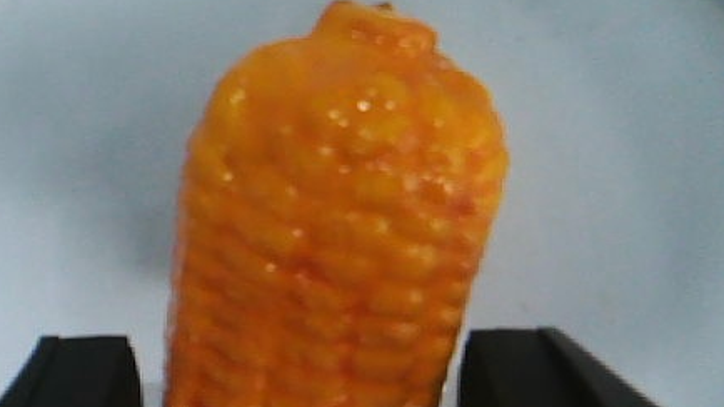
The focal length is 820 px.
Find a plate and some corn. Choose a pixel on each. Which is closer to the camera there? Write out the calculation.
Plate: pixel (45, 25), depth ≈ 14.7 cm
Corn: pixel (342, 179), depth ≈ 9.9 cm
Comparison: 9.9 < 14.7
Closer: corn
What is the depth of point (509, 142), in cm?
13.4
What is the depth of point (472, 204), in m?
0.101
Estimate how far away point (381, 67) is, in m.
0.102
